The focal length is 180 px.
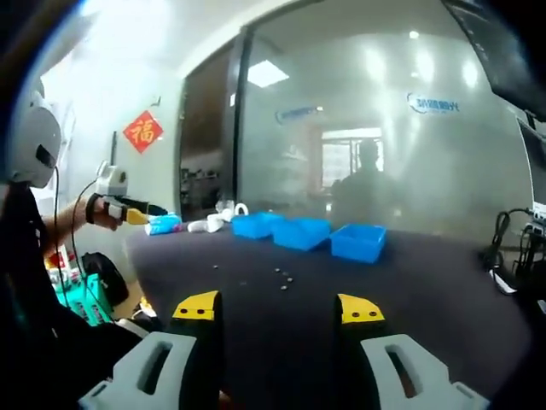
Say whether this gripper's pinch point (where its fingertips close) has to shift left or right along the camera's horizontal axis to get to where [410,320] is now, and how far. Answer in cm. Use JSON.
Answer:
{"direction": "right", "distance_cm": 15.3}

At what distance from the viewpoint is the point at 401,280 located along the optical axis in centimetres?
25.6

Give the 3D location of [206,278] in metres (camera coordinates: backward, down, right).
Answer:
(-0.290, 0.124, -0.135)

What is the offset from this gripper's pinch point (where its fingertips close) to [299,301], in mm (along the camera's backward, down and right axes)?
(-106, 76, 14)

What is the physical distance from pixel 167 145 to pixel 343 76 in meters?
1.648

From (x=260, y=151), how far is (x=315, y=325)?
0.916m

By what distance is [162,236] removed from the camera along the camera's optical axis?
52.8cm

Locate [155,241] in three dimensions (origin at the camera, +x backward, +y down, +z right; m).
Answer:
(-0.471, 0.100, -0.404)

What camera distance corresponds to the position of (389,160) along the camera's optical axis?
23.33 inches

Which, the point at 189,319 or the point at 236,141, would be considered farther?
the point at 236,141

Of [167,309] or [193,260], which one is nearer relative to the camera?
[167,309]

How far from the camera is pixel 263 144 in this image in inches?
37.07

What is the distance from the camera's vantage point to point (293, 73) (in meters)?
0.766

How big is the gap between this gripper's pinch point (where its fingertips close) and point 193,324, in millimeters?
85

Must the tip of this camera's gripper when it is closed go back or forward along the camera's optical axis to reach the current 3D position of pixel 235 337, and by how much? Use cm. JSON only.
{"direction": "forward", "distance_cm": 3.2}

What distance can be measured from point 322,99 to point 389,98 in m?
0.308

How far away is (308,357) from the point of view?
132 millimetres

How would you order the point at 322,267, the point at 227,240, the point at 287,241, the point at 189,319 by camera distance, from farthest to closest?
the point at 227,240 > the point at 287,241 > the point at 322,267 > the point at 189,319

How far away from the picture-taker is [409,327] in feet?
0.464

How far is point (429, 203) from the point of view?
0.517 metres

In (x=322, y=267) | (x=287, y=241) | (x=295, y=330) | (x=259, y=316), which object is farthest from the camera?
(x=287, y=241)

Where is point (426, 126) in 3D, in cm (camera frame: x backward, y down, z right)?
(-47.4, -32.2, 55.9)

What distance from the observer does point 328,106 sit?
2.291 feet

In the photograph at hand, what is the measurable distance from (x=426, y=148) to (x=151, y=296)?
891 mm

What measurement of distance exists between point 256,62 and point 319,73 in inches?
20.03

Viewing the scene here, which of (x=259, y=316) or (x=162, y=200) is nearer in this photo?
(x=259, y=316)

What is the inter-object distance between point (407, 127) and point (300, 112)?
1.637 feet
